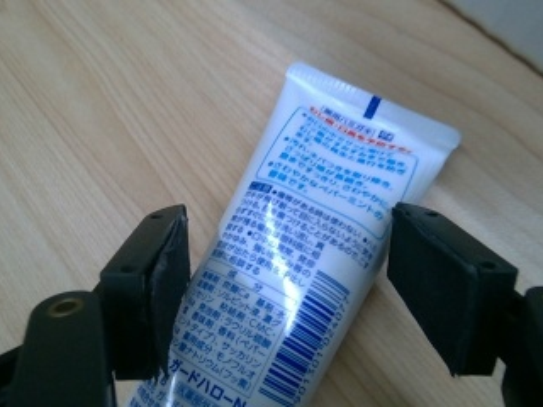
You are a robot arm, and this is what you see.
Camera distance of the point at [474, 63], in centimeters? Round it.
14 centimetres.

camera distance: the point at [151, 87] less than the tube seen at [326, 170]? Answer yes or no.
No.

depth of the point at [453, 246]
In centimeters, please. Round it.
7 centimetres.

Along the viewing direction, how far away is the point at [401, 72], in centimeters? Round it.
14 centimetres.

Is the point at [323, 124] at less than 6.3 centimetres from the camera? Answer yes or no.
No.

